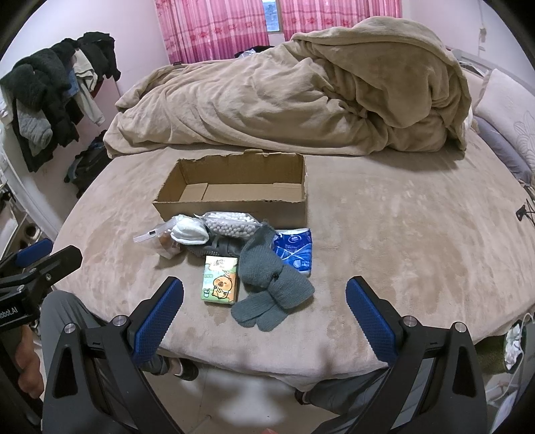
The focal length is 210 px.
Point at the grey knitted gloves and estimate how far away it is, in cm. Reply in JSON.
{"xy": [274, 283], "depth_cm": 23.4}
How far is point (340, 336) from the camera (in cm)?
22.0
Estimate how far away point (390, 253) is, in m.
0.278
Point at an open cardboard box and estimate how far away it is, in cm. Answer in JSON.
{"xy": [234, 203], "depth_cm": 28.7}
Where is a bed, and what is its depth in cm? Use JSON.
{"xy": [401, 233], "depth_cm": 29.6}
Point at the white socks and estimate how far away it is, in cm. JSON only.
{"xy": [189, 230], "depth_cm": 26.1}
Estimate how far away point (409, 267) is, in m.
0.258
